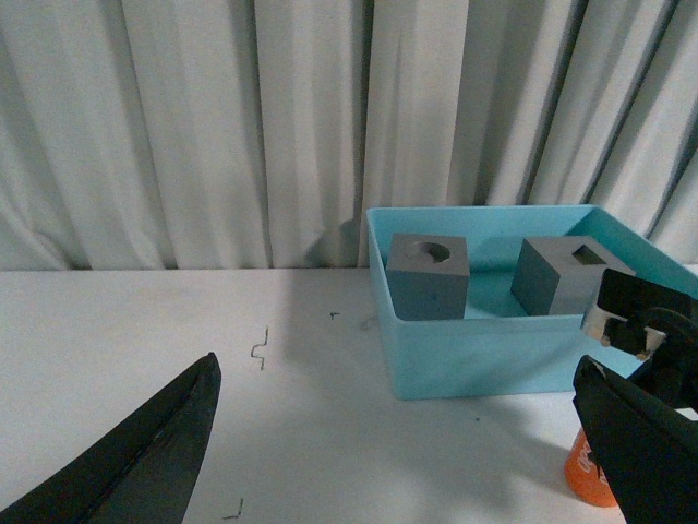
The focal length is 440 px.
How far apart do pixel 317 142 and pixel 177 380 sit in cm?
47.3

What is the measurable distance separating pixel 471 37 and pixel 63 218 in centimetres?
56.5

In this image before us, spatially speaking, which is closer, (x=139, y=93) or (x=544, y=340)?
(x=544, y=340)

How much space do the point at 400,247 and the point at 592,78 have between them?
11.50 inches

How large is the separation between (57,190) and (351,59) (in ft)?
1.336

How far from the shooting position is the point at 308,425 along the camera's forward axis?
0.402 meters

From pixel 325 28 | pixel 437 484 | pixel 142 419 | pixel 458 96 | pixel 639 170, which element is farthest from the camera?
pixel 639 170

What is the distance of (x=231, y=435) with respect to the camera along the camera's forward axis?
39.2 cm

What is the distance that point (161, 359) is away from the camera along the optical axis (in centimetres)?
47.6

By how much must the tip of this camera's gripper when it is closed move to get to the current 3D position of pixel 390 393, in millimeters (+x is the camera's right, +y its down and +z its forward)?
(33, 103, 333)

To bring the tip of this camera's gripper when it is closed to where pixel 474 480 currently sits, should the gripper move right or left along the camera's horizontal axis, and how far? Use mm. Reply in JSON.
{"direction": "right", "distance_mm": 95}

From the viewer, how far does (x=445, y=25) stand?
45.6 cm

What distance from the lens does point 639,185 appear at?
1.915 feet

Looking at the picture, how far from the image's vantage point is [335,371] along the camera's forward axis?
461mm

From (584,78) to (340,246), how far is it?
1.177 ft

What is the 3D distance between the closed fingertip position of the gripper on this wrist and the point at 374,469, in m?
0.301

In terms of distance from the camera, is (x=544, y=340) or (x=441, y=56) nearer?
(x=544, y=340)

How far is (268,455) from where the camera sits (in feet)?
1.227

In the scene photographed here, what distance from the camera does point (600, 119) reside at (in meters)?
0.521

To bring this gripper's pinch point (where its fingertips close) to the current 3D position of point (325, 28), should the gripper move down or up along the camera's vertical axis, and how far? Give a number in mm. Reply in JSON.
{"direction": "up", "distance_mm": 276}

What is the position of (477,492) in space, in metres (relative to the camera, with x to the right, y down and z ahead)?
(0.103, 0.180, 0.347)

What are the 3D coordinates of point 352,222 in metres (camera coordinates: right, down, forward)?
(0.006, -0.063, 0.593)

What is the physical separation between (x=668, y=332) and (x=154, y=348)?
473 mm

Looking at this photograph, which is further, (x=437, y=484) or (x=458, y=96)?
(x=458, y=96)

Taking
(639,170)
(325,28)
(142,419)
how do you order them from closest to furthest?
(142,419), (325,28), (639,170)

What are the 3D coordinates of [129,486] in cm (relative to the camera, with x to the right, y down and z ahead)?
(-3.4, 3.4, 6.6)

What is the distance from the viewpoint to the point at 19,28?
443 mm
